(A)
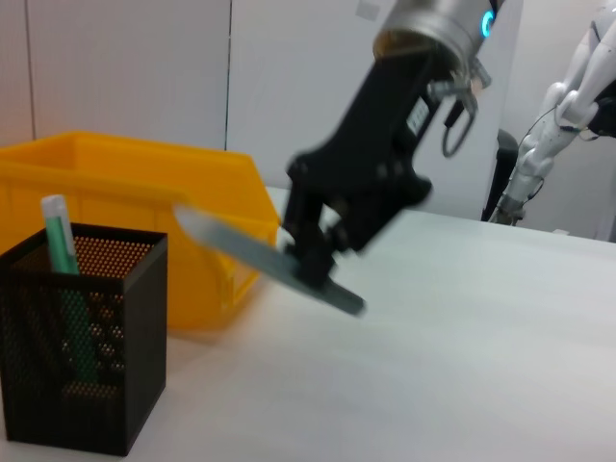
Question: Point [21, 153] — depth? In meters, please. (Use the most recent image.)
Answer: Depth: 0.51 m.

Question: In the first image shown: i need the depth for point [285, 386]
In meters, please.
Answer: Maybe 0.41 m.

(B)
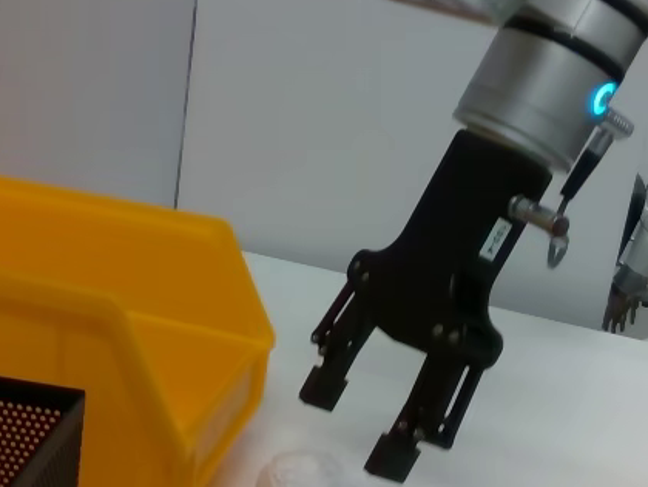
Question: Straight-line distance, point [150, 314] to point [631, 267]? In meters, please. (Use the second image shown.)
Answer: The distance is about 1.67 m.

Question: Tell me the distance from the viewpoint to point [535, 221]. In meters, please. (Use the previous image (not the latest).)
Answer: It's roughly 2.61 m from the lens.

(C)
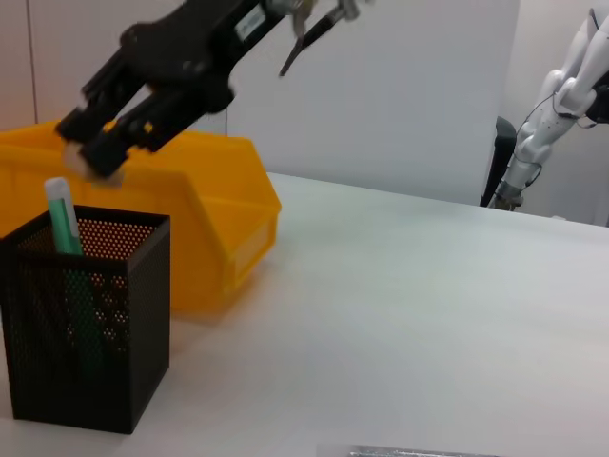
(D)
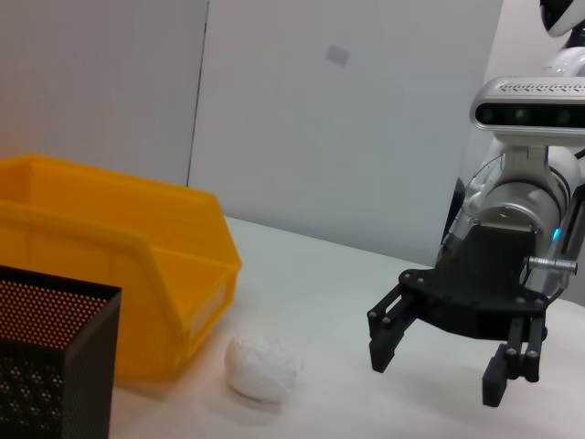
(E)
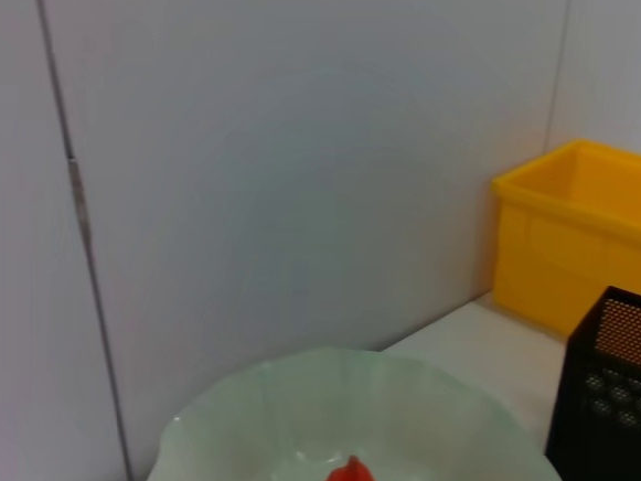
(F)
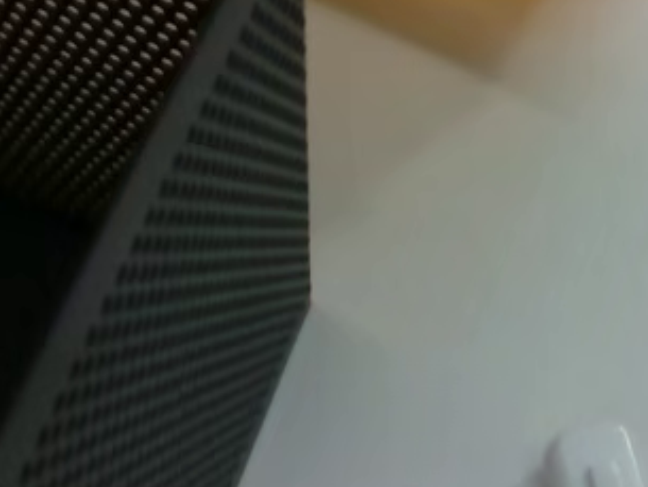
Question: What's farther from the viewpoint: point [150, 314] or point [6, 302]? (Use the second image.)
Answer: Point [150, 314] is deeper.

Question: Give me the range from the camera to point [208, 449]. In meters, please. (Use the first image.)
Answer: Its depth is about 0.35 m.

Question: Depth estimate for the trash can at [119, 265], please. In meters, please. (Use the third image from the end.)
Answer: Around 0.39 m.

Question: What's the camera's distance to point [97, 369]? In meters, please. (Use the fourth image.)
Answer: Looks like 0.30 m.

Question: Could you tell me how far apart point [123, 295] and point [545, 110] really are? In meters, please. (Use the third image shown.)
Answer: Approximately 1.83 m.

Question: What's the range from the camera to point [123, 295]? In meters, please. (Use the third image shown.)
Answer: That's 0.30 m.

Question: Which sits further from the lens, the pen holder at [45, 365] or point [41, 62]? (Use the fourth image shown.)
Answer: That's point [41, 62].

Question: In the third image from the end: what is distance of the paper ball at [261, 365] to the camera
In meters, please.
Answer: Its depth is about 0.42 m.

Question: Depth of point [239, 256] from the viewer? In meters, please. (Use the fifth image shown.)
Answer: It's 0.41 m away.

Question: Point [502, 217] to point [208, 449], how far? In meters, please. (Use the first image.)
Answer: It's about 1.87 m.

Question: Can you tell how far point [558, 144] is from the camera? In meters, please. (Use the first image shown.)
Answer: 1.82 m, roughly.

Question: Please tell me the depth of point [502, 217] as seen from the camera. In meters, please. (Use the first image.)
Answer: Close to 2.05 m.

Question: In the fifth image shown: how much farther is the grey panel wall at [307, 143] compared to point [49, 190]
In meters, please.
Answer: 0.09 m farther.

